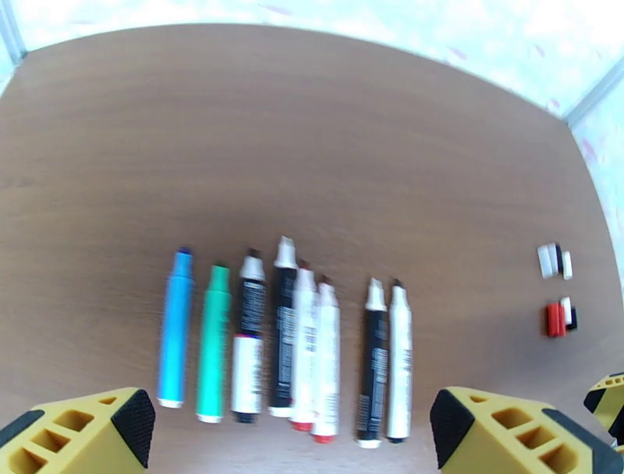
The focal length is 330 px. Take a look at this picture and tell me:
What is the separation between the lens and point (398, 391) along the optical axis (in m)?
0.238

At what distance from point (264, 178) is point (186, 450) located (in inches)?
9.38

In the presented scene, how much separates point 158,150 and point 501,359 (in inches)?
15.75

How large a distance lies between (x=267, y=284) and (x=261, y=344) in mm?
47

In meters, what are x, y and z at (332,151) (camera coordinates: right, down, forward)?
(0.036, -0.095, 0.315)

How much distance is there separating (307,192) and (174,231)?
0.121 metres

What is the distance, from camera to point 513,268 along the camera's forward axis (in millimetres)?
313

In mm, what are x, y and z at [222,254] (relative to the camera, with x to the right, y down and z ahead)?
(-59, 5, 260)

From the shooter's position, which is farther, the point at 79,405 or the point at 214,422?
the point at 214,422

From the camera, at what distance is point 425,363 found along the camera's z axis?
258 millimetres

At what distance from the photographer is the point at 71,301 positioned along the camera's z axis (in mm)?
221

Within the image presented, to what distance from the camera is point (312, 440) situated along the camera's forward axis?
221 mm

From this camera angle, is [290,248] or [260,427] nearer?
[260,427]

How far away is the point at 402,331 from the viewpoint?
0.257 meters

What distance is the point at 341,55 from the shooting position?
379mm

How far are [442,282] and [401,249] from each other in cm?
5.3

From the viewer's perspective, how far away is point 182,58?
0.333m

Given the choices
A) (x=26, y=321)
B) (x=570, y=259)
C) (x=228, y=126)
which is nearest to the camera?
(x=26, y=321)

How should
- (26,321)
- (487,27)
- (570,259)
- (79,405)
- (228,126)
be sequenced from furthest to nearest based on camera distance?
1. (487,27)
2. (570,259)
3. (228,126)
4. (26,321)
5. (79,405)

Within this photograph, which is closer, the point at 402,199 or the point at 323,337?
the point at 323,337

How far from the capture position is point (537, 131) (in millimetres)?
436

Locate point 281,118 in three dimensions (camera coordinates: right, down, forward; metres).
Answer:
(-0.015, -0.133, 0.319)

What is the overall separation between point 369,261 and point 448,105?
0.276 meters
